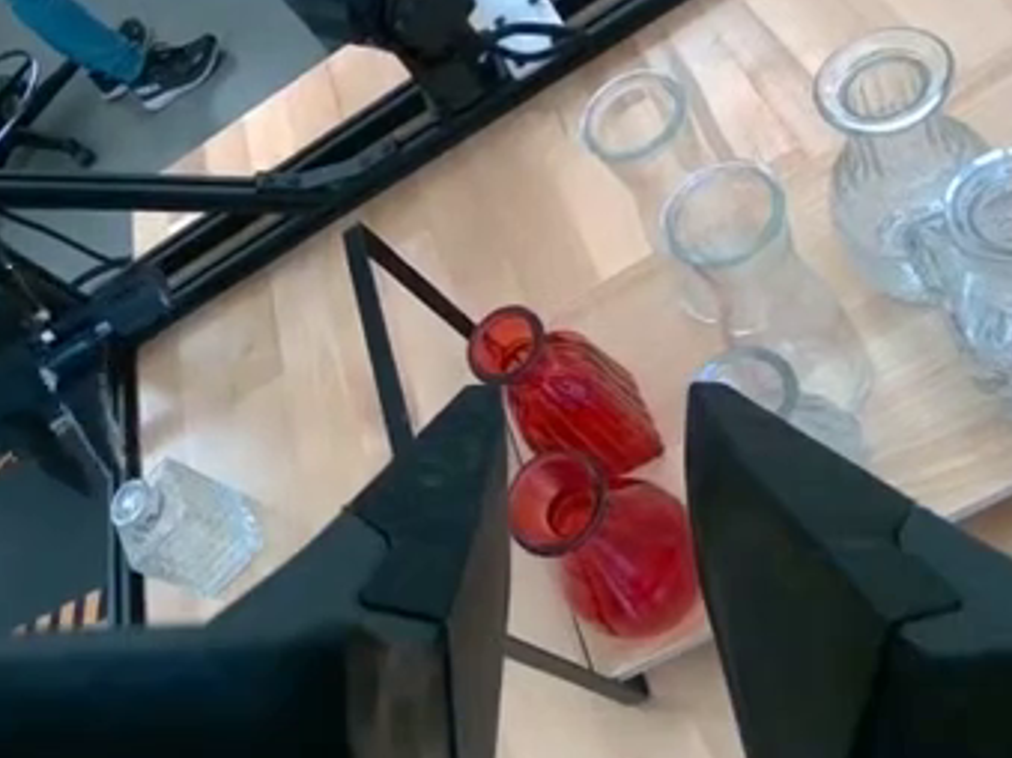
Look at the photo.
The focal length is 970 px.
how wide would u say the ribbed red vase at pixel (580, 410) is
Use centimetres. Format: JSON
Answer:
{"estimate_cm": 5.6}
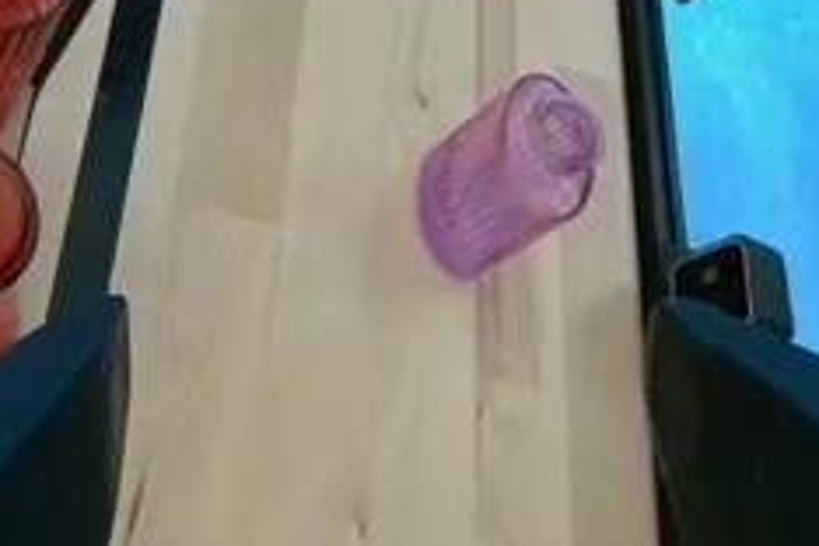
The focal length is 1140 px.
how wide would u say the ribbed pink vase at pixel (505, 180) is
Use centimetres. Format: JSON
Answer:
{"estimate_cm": 5.8}
